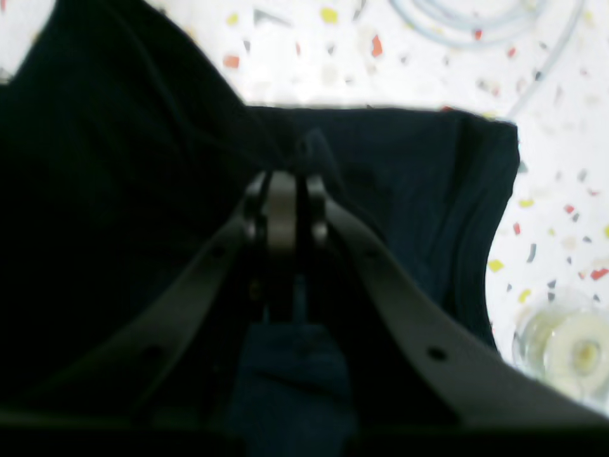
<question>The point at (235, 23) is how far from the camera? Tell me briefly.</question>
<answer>It's 19.3 cm away.</answer>
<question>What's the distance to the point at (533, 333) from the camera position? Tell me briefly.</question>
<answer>The point at (533, 333) sits about 25.5 cm away.</answer>
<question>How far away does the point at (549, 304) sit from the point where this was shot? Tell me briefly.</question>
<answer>It's roughly 26.0 cm from the lens.</answer>
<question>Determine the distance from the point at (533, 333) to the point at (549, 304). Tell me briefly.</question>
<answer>Roughly 2.5 cm.</answer>
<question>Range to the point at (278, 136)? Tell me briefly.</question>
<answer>18.6 cm from the camera.</answer>
